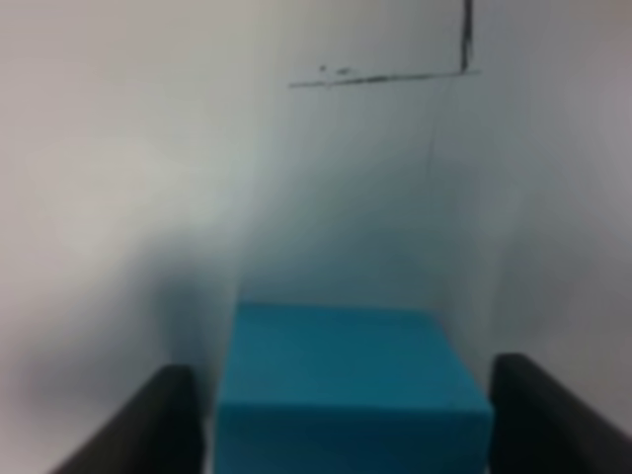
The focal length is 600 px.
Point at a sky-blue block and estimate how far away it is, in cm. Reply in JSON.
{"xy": [332, 390], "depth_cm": 8.9}
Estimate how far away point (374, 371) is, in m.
0.10
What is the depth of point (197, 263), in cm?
11.7
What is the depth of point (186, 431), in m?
0.11
